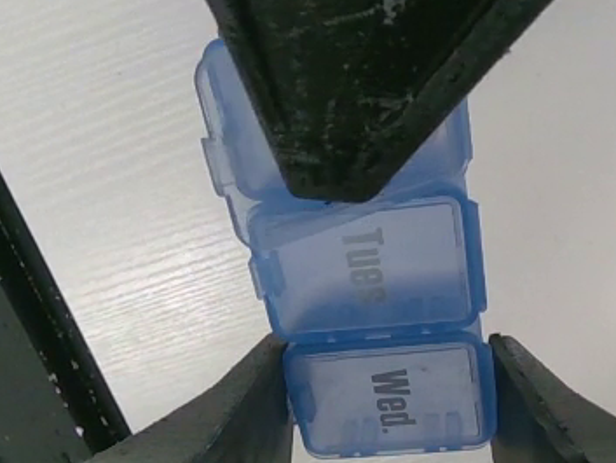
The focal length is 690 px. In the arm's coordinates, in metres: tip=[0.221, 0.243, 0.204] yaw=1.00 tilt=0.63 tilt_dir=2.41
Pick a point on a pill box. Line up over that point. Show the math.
Pill box: pixel (409, 395)
Where the gripper would land: (393, 345)
Error right in the picture ≈ 0.001 m
Error up in the picture ≈ -0.002 m
Picture right, in the arm's axes = (cos(yaw), sin(yaw)) = (cos(1.00), sin(1.00)) = (0.540, 0.841)
Picture up, in the arm's axes = (-sin(yaw), cos(yaw)) = (-0.841, 0.540)
Move = error right × picture right + error up × picture up = 0.001 × (0.540, 0.841) + (-0.002) × (-0.841, 0.540) = (0.002, 0.000) m
New position = tip + move = (0.221, 0.243) + (0.002, 0.000) = (0.223, 0.243) m
Length of the move = √(0.002² + 0.000²) = 0.002 m
Lined up before the move (within 0.02 m)? 0.002 < 0.02, so yes
